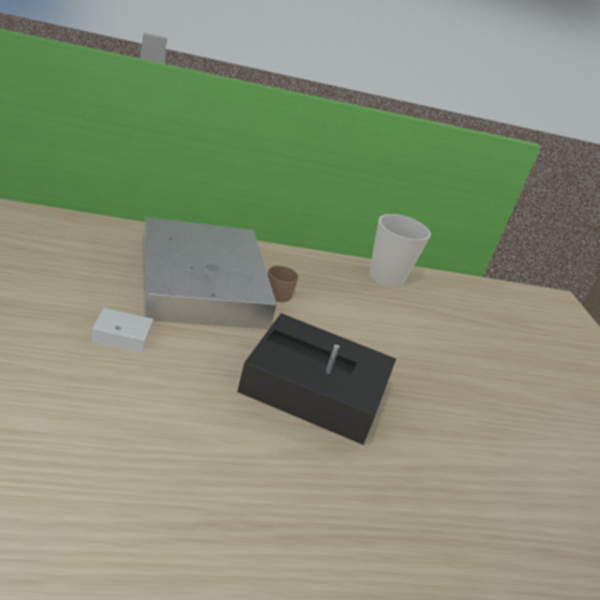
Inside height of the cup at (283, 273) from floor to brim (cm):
3.2
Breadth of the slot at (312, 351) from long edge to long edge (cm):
2.9
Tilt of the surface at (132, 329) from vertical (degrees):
90
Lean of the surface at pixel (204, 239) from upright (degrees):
90
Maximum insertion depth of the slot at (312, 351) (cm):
0.8
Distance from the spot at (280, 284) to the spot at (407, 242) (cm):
22.9
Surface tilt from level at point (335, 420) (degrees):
90
